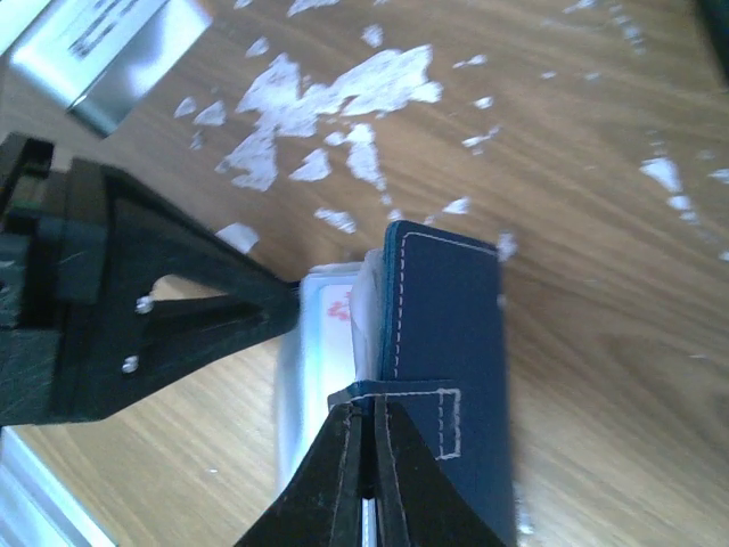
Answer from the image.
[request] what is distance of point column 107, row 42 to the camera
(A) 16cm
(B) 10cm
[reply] (B) 10cm
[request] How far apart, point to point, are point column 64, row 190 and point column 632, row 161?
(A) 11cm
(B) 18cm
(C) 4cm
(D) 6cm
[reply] (B) 18cm
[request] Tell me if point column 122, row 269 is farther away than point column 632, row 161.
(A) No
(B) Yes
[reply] (A) No
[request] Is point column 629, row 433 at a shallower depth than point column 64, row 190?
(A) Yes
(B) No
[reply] (B) No
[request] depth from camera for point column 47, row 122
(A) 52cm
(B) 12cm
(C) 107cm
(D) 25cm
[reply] (D) 25cm
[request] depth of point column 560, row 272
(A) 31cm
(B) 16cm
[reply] (B) 16cm
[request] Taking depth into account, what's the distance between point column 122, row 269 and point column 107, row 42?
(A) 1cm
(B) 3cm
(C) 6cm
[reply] (C) 6cm
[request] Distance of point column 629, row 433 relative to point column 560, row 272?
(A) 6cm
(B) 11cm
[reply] (A) 6cm
